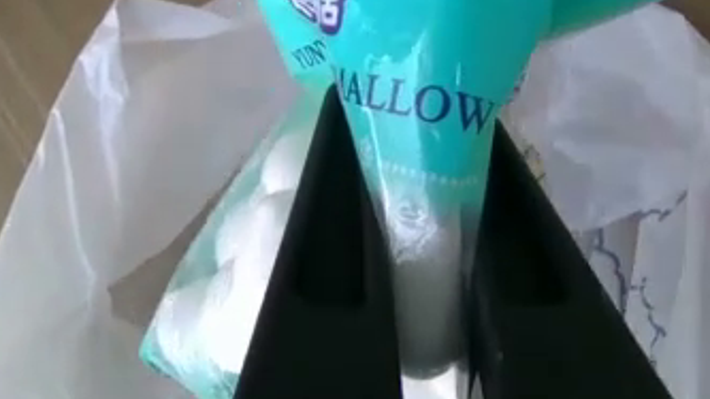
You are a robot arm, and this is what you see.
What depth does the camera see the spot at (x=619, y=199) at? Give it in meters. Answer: Roughly 0.262 meters from the viewpoint.
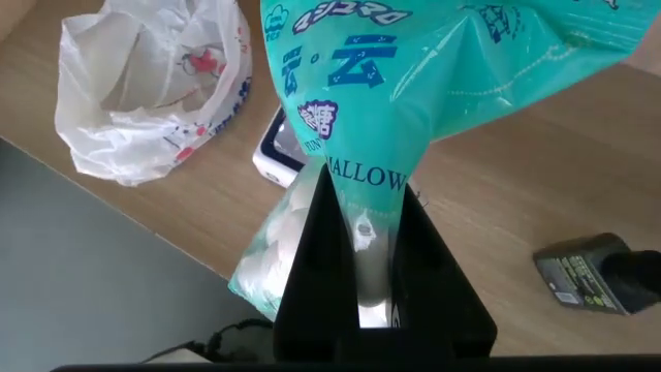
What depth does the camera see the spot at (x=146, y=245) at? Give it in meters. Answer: Roughly 1.225 meters from the viewpoint.
